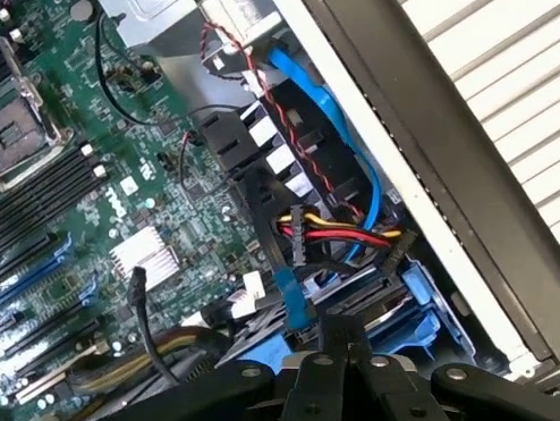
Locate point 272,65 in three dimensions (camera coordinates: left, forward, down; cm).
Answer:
(0.4, 23.5, -7.7)

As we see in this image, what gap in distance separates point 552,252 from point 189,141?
0.268 meters

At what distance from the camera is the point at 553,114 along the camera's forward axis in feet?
1.132

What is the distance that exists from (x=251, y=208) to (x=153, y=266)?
19.8cm

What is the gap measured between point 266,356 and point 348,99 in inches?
5.10

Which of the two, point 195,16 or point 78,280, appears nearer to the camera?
point 195,16

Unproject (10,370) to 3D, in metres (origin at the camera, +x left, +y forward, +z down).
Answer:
(0.237, 0.407, 0.141)

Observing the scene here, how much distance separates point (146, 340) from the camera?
293 mm

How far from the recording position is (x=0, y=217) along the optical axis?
403 millimetres

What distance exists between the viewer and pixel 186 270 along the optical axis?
37.8cm

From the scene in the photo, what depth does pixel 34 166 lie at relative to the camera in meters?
0.398

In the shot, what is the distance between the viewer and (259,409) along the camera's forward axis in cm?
9.8

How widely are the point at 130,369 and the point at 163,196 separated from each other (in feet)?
0.463

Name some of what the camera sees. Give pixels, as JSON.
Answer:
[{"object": "blue cable", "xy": [331, 110]}]

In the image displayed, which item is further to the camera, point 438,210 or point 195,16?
point 195,16

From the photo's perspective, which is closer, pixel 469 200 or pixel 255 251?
pixel 469 200

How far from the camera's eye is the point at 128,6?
11.46 inches

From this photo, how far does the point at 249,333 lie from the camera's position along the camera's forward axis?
267 millimetres
